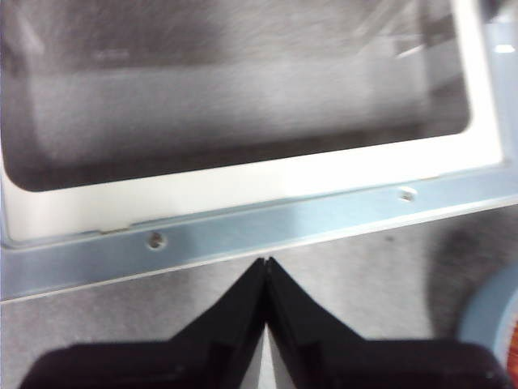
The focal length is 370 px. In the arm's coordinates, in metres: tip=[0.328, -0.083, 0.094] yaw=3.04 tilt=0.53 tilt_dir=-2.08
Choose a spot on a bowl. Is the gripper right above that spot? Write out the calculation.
Bowl: pixel (494, 307)
Spot straight below the gripper: (233, 266)
Offset right in the image: about 0.134 m
Offset up in the image: about -0.022 m
Image right, in the arm's axes = (cos(yaw), sin(yaw)) = (cos(3.04), sin(3.04)) = (-0.995, 0.101)
Image up, in the arm's axes = (-sin(yaw), cos(yaw)) = (-0.101, -0.995)
Move = offset right * image right + offset up * image up = 0.134 * (-0.995, 0.101) + (-0.022) * (-0.101, -0.995) = (-0.131, 0.035) m
Goal = tip + move = (0.328, -0.083) + (-0.131, 0.035) = (0.197, -0.048) m
Length of the move = sqrt((-0.131)^2 + 0.035^2) = 0.136 m
Lined up (within 0.02 m)? 0.136 >= 0.02, so no
